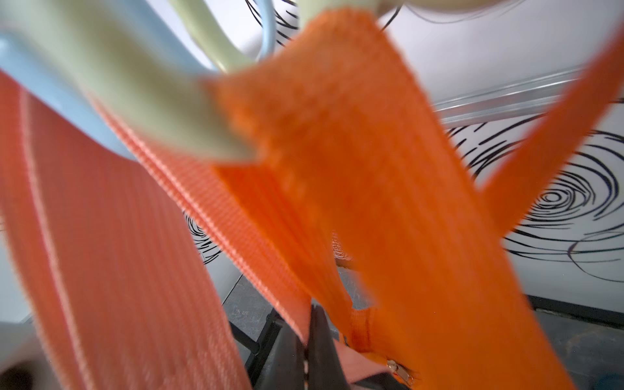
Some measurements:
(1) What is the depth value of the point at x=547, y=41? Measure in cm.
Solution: Approx. 23.3 centimeters.
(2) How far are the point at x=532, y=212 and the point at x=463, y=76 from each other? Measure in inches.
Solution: Approx. 10.0 inches.
